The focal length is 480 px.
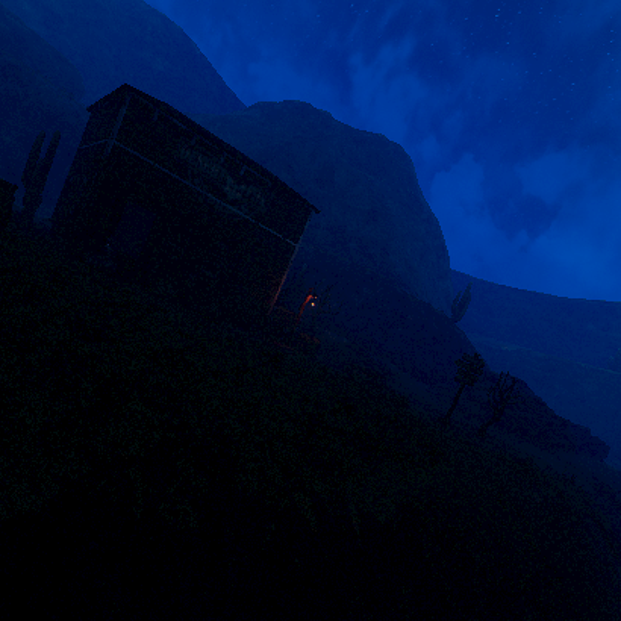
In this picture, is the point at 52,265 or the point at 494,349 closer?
the point at 52,265

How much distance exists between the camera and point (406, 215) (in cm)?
6407

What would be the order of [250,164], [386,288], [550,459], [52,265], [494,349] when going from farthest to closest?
[494,349], [386,288], [550,459], [250,164], [52,265]

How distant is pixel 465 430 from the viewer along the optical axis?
2269 cm

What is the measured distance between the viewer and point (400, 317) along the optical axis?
4160cm

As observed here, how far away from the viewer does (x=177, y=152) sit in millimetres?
22254

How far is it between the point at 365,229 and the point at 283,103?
93.9 ft

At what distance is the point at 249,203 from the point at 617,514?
85.8 feet

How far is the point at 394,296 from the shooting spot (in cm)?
4293

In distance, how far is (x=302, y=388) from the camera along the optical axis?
609 inches

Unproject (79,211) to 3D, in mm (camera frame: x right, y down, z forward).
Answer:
(-9710, -4019, 21135)

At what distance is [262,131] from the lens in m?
65.0

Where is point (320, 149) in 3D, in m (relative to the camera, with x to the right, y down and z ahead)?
(1.21, -19.39, 63.11)

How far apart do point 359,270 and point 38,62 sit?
4437 centimetres

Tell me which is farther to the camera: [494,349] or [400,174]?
[494,349]

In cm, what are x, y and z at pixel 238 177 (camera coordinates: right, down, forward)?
(-340, -608, 2398)

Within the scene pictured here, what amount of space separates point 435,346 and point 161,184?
2788cm

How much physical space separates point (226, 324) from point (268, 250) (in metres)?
5.69

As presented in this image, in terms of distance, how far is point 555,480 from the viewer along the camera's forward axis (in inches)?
767

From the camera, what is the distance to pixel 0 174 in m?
40.6

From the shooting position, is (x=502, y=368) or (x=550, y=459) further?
(x=502, y=368)

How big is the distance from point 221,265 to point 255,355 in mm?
8858

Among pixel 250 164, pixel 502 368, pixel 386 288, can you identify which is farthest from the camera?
pixel 502 368
